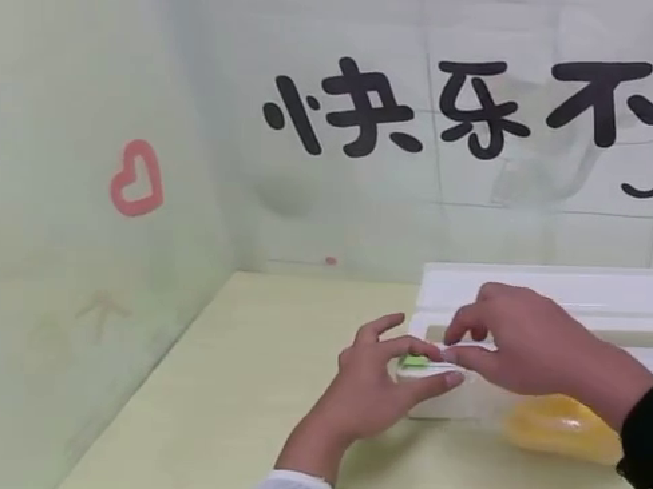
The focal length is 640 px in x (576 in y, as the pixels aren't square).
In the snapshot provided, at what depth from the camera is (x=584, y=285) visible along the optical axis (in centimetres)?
61.6

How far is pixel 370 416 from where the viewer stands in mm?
520

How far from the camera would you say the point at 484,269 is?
67.8cm

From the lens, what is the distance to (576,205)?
2.123ft

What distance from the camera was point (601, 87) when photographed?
55.2 cm

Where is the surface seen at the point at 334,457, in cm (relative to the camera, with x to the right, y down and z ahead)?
(0.6, 17.8, 50.8)

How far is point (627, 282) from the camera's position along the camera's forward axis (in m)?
0.612

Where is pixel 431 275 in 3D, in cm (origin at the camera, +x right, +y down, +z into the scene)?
(10.4, 3.5, 67.9)

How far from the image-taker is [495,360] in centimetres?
46.2

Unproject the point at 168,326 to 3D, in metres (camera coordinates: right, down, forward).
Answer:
(-0.157, 0.097, 0.780)

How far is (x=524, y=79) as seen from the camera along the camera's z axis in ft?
1.899

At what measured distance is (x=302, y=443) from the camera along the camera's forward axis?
51.5 cm
